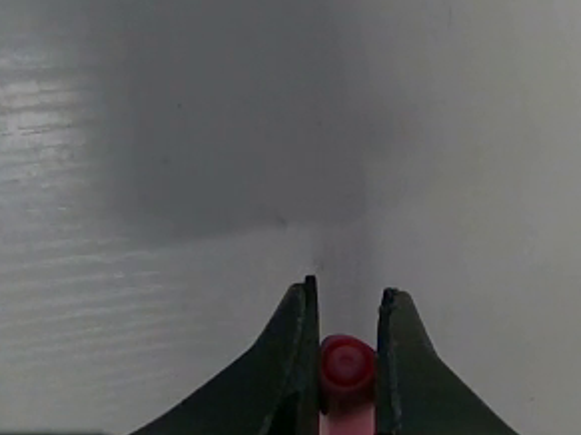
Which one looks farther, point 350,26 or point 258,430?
point 350,26

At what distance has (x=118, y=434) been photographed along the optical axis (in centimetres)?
19.0

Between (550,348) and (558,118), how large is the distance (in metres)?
0.07

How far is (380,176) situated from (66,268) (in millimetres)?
67

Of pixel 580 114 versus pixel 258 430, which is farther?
pixel 580 114

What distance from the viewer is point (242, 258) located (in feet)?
0.56

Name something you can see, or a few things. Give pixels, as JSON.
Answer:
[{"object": "pen", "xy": [348, 364]}]

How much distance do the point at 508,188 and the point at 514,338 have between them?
0.152 feet

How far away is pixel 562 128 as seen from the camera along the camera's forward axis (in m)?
0.17

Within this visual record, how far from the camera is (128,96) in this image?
0.15 m

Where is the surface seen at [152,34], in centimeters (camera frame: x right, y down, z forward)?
(-2.4, -3.3, 14.3)

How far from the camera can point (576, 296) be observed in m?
0.20

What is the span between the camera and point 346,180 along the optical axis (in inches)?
6.51

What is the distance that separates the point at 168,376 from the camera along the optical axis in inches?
7.24

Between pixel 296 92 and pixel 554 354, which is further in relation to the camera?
pixel 554 354

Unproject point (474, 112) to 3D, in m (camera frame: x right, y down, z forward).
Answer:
(0.039, -0.022, 0.162)

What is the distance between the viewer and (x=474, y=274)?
7.27 inches
